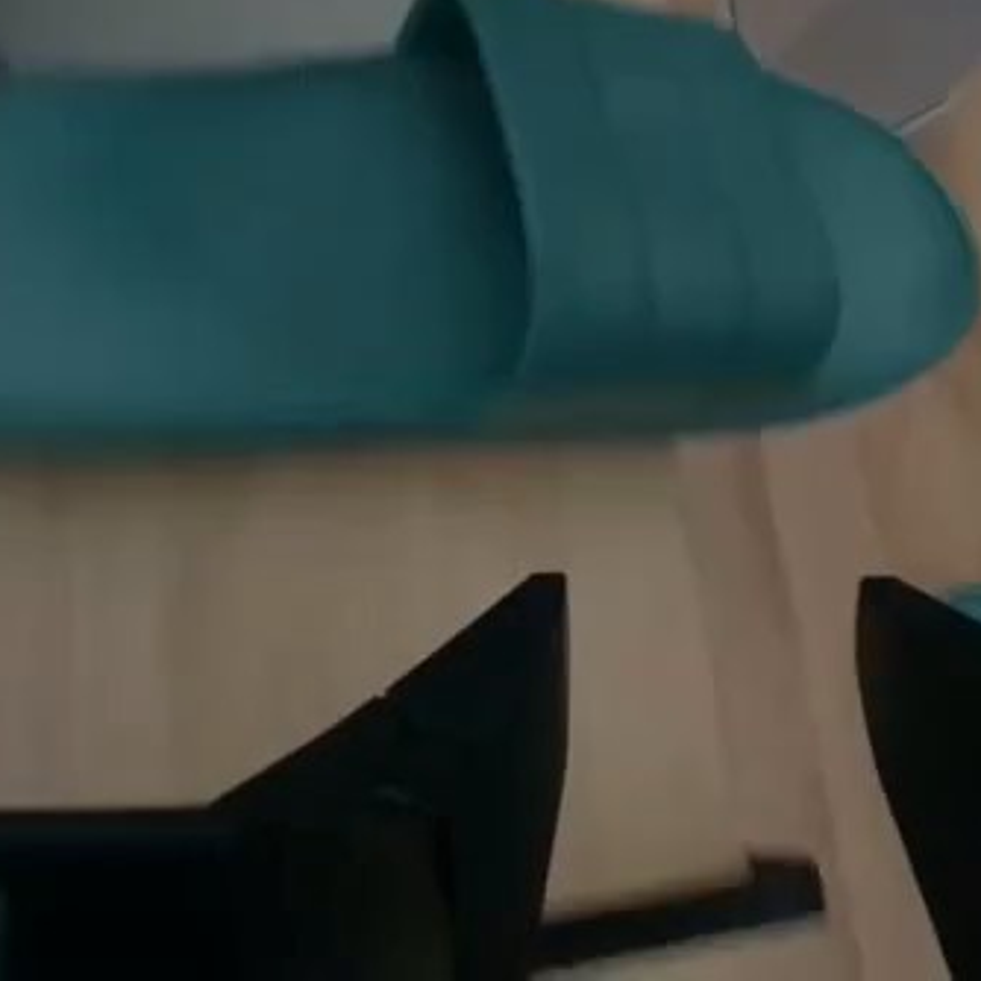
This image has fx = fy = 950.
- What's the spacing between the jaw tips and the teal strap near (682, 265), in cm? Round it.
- 10 centimeters.
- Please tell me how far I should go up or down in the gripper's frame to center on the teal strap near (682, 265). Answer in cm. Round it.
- 3 centimeters up.
